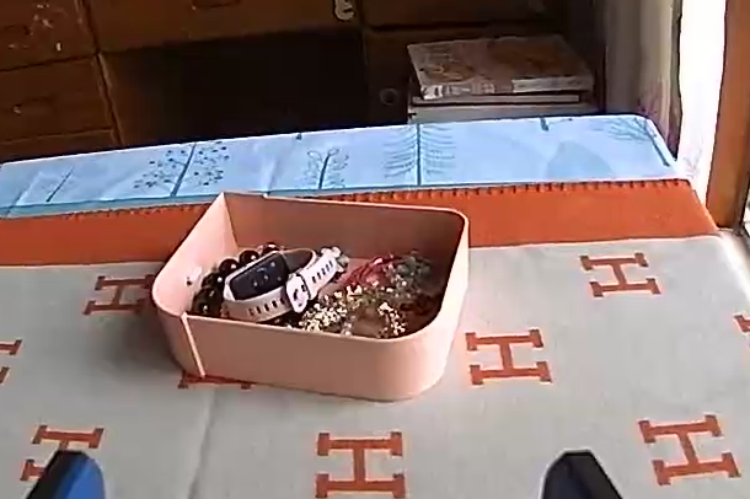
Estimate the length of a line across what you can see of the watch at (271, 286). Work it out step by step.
Physical span ≈ 7.9 cm
Opposite edges: (223, 300), (343, 266)
Span in the image = √((343 - 223)² + (300 - 266)²) = 125 px
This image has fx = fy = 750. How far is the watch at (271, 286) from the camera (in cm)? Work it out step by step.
Depth = focal length · physical span / span in the image = 750 · 7.9 / 125 = 47.4 cm
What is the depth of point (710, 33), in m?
0.733
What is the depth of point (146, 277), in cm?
53.5
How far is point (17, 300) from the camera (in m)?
0.533
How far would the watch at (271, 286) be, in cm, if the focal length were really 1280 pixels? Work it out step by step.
Depth = focal length · physical span / span in the image = 1280 · 7.9 / 125 = 80.9 cm
